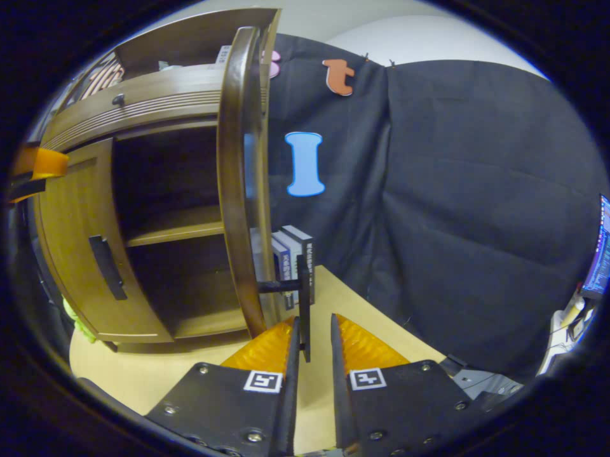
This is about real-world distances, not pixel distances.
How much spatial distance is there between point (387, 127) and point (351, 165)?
25.5 centimetres

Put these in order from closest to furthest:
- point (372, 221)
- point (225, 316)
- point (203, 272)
point (225, 316)
point (203, 272)
point (372, 221)

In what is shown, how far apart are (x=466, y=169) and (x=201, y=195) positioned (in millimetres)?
739

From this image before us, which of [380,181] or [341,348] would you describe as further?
[380,181]

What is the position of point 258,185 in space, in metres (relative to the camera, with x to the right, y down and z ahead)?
(-0.057, -0.059, 0.240)

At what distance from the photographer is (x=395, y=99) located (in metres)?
0.598

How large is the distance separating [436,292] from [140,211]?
2.950 ft

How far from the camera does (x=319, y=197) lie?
638 mm

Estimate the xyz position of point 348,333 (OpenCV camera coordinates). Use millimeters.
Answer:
(27, 74, 109)

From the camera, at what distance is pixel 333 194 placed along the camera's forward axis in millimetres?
644

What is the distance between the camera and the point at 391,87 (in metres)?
0.603

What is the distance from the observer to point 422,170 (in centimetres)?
55.4

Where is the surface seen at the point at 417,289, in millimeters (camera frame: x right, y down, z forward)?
(375, 231, 578)

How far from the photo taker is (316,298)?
418mm

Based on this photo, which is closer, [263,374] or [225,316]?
[263,374]

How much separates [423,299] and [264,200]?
2.034 feet

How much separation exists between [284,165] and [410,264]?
53.5 cm

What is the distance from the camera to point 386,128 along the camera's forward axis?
25.64 inches

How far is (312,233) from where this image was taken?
0.650 metres

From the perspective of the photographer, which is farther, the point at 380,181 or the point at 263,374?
the point at 380,181

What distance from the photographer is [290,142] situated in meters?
0.543

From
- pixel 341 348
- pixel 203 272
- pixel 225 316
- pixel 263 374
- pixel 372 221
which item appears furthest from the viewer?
pixel 372 221

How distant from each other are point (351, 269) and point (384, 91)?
0.850 meters
